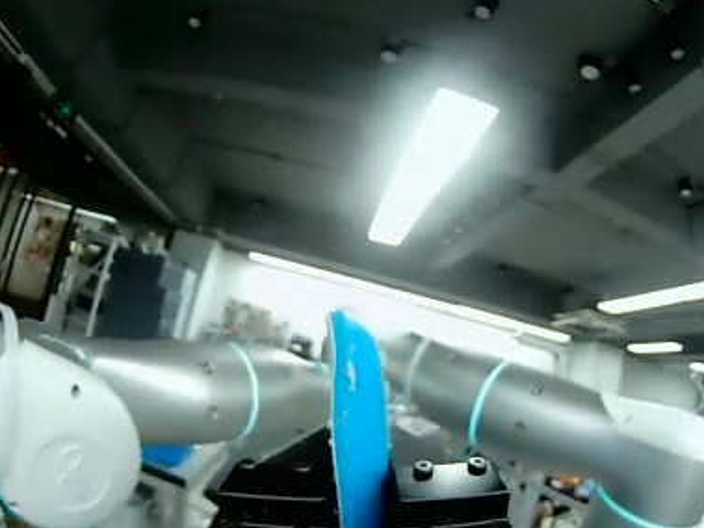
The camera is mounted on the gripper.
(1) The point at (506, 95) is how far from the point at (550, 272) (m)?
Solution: About 2.56 metres.
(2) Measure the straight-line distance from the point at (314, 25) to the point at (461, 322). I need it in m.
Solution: About 3.84 metres.
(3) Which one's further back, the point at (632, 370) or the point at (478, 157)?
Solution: The point at (632, 370).
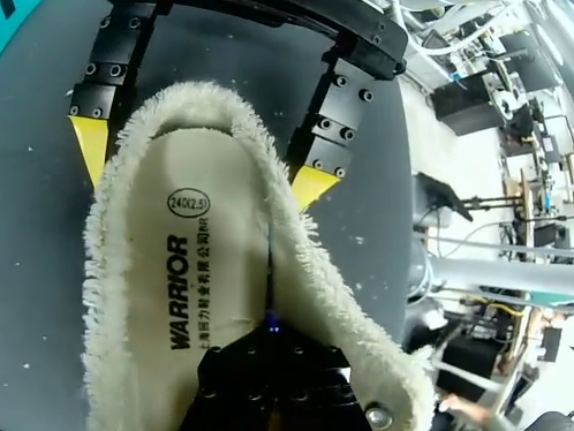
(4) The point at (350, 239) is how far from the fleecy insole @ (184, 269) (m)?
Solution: About 0.11 metres.
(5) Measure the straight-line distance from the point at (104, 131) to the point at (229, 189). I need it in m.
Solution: About 0.06 metres.
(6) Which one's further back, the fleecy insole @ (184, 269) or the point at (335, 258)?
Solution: The point at (335, 258).
